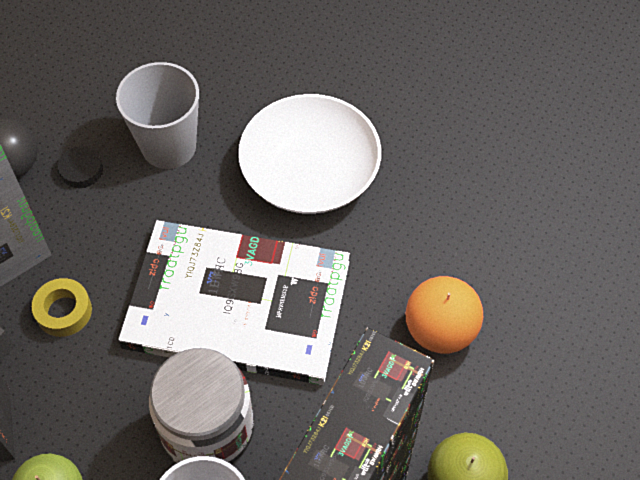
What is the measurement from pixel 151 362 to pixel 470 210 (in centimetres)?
36.6

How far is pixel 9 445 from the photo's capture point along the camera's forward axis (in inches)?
37.29

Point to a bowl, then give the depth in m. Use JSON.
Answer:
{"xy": [309, 153], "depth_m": 1.126}

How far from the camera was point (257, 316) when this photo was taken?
3.322 feet

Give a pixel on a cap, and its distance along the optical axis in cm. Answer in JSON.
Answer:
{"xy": [80, 167], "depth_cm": 110.7}

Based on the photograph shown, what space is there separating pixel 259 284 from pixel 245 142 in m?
0.162

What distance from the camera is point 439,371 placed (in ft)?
3.292

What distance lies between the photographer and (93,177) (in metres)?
1.104

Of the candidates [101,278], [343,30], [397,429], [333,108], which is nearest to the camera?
[397,429]

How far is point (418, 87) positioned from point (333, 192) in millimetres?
173

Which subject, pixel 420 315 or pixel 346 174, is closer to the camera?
pixel 420 315

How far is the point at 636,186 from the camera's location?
3.638 ft

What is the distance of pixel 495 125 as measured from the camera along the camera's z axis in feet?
3.771

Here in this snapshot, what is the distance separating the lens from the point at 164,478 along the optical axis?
2.741 ft

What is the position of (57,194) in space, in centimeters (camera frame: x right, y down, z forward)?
(-27.9, -4.8, 110.5)

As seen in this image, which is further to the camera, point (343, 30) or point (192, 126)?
point (343, 30)

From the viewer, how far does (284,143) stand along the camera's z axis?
3.706 feet

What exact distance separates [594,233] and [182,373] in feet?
1.508

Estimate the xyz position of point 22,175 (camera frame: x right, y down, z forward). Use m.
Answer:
(-0.314, -0.068, 1.096)
